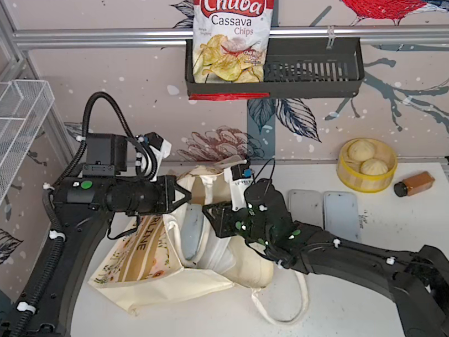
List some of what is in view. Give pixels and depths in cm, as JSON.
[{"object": "red Chuba cassava chips bag", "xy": [235, 8], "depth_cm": 84.4}, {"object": "small brown bottle", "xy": [423, 182], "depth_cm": 114.0}]
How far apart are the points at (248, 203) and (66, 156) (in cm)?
76.3
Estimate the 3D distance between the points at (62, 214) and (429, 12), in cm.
90.3
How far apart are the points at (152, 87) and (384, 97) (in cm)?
63.6
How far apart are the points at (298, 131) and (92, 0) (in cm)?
63.8
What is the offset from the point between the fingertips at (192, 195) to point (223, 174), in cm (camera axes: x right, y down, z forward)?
6.1, -4.2, 1.9
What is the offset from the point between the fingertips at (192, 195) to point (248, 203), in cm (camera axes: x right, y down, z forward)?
11.0, 1.6, -9.3
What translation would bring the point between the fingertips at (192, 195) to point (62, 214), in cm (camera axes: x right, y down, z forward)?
-13.9, 2.7, -26.2
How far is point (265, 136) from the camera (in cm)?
122.0
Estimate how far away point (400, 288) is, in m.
0.516
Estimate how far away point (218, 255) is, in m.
0.912
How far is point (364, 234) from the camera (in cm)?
104.5
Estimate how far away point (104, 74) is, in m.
1.042
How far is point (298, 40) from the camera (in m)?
0.904
